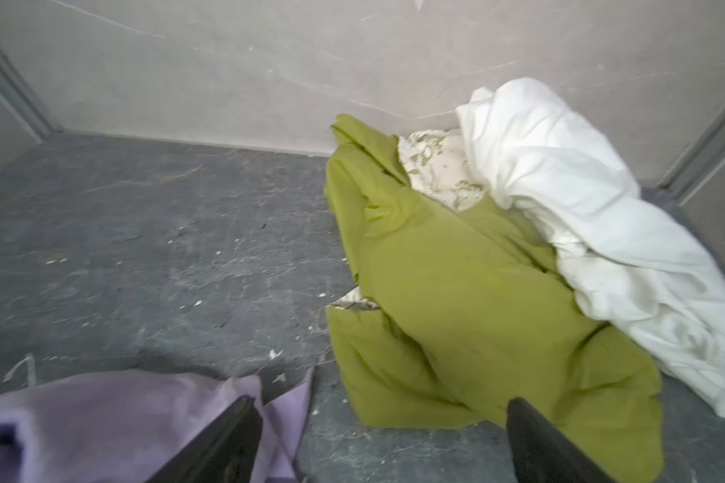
Q1. Figure out whether the cloth near (645, 278) lies left or right of the hand.
A1. right

Q2. Does the TCP fall short of the cloth near (645, 278) after 0.062 m along its heading? Answer yes or no.
A2. yes

